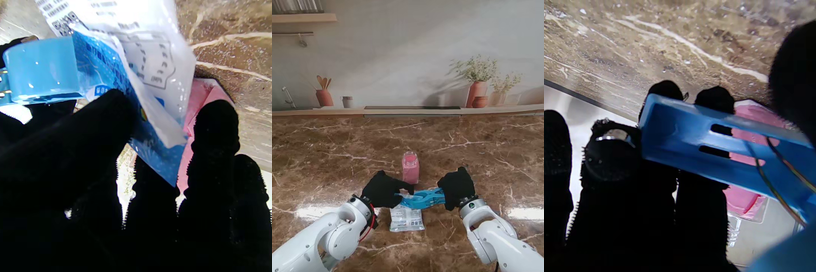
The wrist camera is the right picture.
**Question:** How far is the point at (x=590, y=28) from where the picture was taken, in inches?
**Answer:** 6.2 inches.

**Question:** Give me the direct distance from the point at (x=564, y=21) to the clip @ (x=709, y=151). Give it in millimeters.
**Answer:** 160 millimeters.

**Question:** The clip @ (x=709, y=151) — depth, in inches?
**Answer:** 4.1 inches.

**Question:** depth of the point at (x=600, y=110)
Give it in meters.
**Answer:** 0.580 meters.

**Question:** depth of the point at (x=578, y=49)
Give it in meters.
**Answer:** 0.204 meters.

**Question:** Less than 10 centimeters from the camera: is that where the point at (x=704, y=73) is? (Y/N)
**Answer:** N.

